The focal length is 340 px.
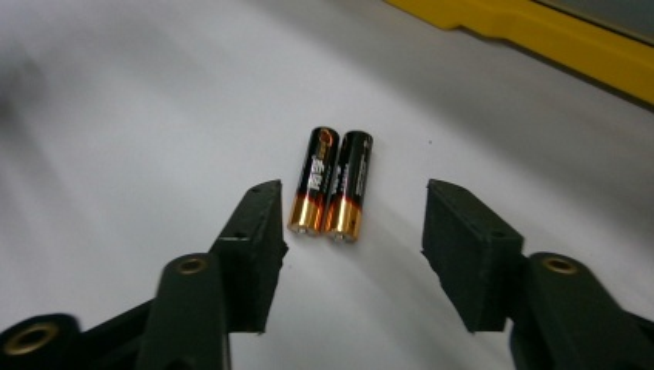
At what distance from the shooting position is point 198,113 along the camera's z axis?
0.185 metres

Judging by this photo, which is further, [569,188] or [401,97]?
[401,97]

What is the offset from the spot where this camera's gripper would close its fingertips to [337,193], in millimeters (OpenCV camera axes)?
(-4, -3, 27)

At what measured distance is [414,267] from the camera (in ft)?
0.432

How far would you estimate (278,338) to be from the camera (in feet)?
0.414

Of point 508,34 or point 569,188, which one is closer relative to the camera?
point 569,188

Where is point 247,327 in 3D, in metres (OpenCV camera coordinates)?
(-0.017, 0.031, 0.072)

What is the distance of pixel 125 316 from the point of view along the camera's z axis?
61 mm

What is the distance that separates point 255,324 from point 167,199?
111 mm

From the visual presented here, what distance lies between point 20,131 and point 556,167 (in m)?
0.285

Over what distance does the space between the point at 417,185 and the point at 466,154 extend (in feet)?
0.090

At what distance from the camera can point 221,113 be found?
0.183 meters

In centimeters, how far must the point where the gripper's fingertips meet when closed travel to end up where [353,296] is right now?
4.1

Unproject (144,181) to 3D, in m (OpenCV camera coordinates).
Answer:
(-0.092, -0.002, 0.169)

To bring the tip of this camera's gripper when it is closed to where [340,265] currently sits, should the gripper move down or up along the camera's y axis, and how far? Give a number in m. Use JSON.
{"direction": "down", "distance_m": 0.026}

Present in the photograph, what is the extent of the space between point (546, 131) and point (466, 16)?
7.2 cm

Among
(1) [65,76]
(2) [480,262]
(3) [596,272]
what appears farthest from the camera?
(1) [65,76]

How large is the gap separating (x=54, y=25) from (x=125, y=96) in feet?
0.364

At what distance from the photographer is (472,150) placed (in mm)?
152

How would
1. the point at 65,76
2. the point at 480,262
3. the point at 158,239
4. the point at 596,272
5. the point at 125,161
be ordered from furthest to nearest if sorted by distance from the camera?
the point at 65,76, the point at 125,161, the point at 158,239, the point at 596,272, the point at 480,262

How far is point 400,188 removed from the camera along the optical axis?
148 mm

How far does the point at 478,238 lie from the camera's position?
7.1 centimetres

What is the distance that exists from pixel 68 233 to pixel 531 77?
0.238 meters

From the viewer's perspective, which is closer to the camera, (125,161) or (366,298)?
(366,298)

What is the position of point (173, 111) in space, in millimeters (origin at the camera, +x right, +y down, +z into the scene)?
(-86, -41, 188)

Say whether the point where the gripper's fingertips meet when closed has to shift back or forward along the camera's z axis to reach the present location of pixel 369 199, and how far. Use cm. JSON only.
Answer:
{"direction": "forward", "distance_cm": 3.5}

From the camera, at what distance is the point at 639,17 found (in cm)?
13.5
